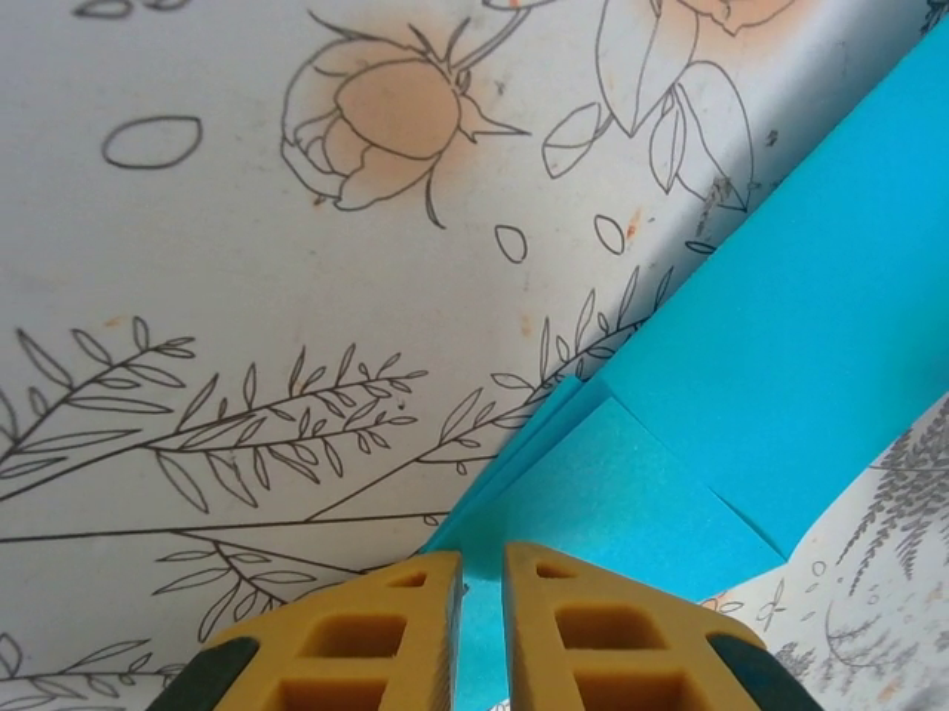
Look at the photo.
Operator: How much must you move, and which ways, to put your fingers on the blue paper @ (608, 499)? In cm, please. Number only. Positive means right and up and forward.
Robot: [2, 1, 1]
